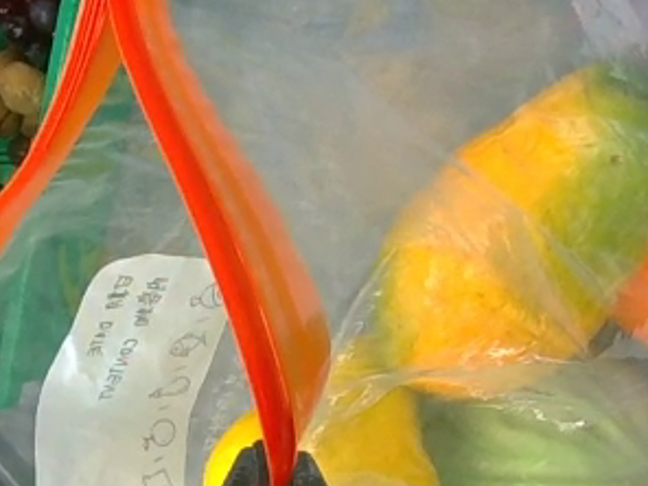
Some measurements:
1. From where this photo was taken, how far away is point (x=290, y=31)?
38.5cm.
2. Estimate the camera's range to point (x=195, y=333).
22.8cm.
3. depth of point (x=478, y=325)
22.9cm.
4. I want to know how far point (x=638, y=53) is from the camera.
31.8cm.
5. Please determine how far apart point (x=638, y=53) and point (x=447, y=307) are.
14.4cm.
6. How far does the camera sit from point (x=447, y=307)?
23.1cm.
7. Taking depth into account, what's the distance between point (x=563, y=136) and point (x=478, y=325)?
5.4cm.
